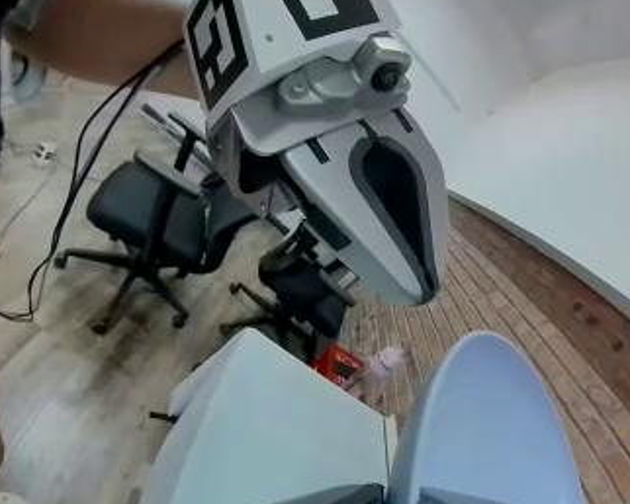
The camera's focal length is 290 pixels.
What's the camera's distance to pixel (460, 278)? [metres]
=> Depth: 1.322 m.
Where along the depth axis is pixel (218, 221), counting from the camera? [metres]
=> Looks like 1.373 m.
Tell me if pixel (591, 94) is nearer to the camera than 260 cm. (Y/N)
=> Y
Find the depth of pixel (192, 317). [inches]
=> Estimated at 68.5 in.
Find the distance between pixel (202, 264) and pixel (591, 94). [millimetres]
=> ~2523 mm
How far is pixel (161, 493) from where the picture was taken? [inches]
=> 14.1 in.
